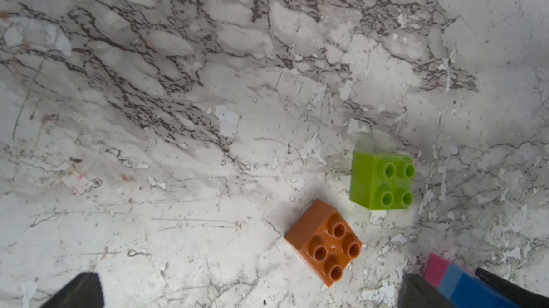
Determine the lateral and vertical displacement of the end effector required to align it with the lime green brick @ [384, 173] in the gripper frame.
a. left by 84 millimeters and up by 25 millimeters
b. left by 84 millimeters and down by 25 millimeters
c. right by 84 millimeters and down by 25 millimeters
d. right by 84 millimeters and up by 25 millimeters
c
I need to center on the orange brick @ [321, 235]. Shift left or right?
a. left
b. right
b
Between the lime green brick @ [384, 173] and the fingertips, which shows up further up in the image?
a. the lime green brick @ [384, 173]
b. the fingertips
a
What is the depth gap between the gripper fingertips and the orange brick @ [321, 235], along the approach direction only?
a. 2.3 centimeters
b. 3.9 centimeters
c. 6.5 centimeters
c
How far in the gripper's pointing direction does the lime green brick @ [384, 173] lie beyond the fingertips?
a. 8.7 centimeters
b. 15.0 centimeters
a
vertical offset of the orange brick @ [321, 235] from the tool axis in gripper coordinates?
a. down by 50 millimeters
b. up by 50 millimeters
a
